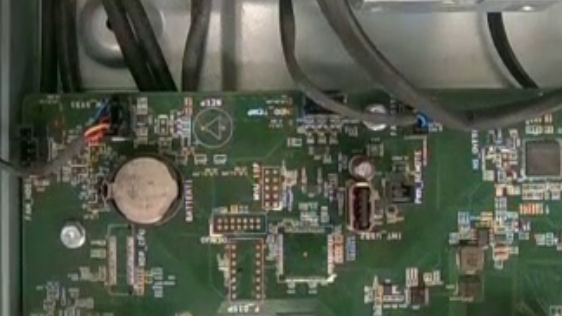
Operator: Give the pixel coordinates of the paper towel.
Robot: Not in this picture.
